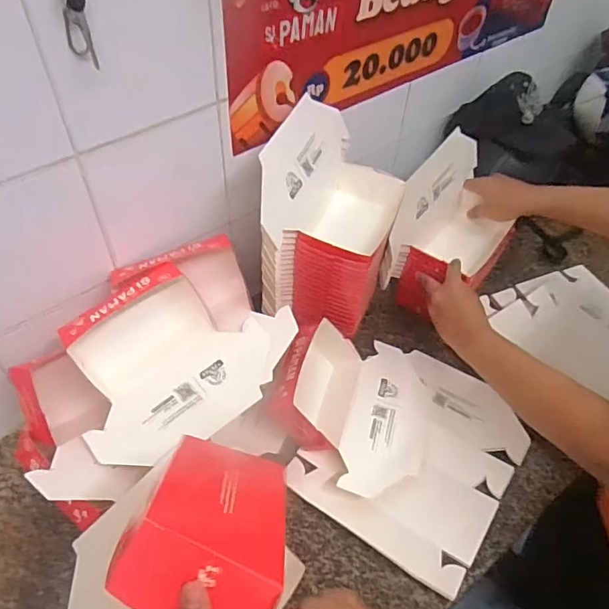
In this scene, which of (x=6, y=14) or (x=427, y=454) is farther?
(x=427, y=454)

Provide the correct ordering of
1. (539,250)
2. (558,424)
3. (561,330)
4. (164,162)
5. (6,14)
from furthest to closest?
(539,250) → (561,330) → (164,162) → (558,424) → (6,14)

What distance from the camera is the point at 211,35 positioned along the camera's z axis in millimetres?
626

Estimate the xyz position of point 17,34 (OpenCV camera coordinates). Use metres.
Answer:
(-0.275, -0.257, 0.490)

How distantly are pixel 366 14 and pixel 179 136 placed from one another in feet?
1.11

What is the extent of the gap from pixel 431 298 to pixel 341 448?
0.901 ft

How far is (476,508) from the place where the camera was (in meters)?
0.73

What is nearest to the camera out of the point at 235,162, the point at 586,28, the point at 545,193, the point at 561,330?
the point at 235,162

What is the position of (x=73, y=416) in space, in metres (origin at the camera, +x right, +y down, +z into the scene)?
(-0.346, 0.169, 0.731)

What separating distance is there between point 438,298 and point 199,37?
1.613 ft

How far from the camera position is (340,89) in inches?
32.32

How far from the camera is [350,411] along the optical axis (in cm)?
79.6

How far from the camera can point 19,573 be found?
644mm

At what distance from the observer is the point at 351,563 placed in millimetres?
679

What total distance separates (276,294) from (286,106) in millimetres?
280

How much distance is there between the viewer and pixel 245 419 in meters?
0.78

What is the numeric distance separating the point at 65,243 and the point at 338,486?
50.8 cm

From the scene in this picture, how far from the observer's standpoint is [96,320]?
2.117 ft

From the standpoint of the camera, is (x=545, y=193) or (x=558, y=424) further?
(x=545, y=193)

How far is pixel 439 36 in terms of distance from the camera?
91.2 centimetres

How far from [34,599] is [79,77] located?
646 millimetres

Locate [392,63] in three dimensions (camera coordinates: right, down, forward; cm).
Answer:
(14.6, -39.9, 87.4)

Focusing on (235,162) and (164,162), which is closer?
(164,162)
